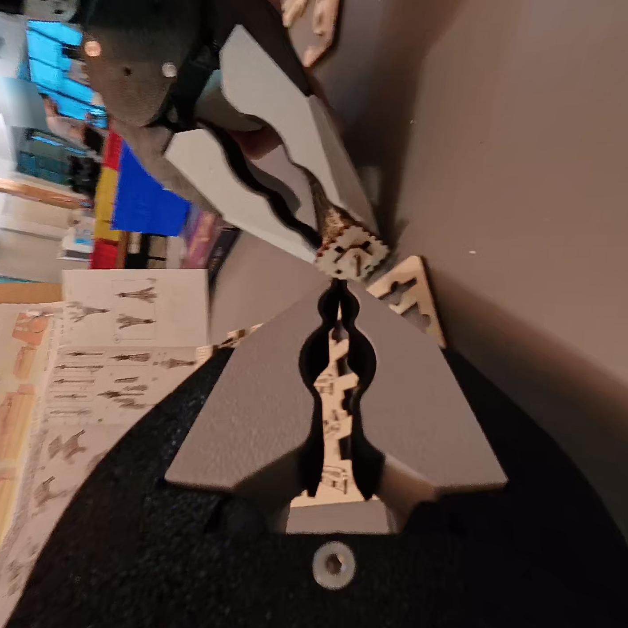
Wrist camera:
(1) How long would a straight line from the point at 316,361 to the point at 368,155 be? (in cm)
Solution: 13.4 centimeters
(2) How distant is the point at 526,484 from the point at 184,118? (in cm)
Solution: 19.5 centimeters
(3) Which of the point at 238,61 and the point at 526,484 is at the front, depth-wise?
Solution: The point at 526,484
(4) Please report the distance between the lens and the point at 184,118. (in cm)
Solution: 17.6 centimeters
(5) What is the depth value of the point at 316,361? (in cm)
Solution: 10.5 centimeters
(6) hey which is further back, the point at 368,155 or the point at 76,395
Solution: The point at 76,395
